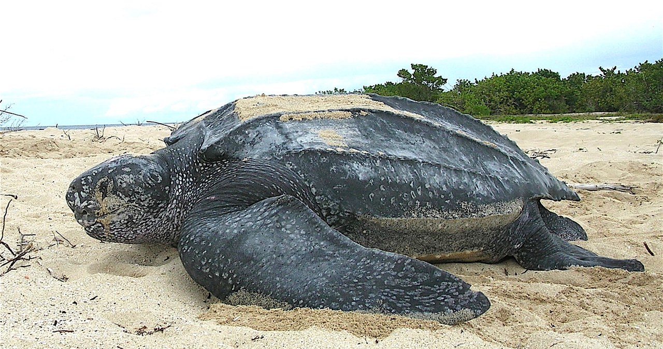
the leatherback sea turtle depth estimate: 2.27 meters
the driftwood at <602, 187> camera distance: 3.68 meters
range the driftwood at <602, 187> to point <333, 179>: 1.97 meters
